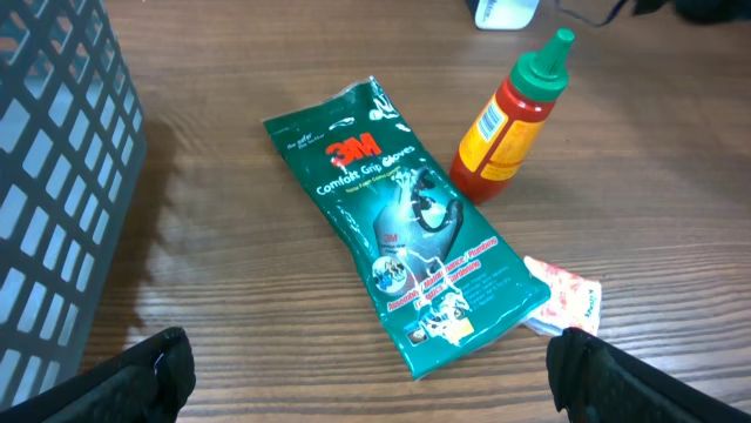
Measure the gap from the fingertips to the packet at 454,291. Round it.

23 centimeters

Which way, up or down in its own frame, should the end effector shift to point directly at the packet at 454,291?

down

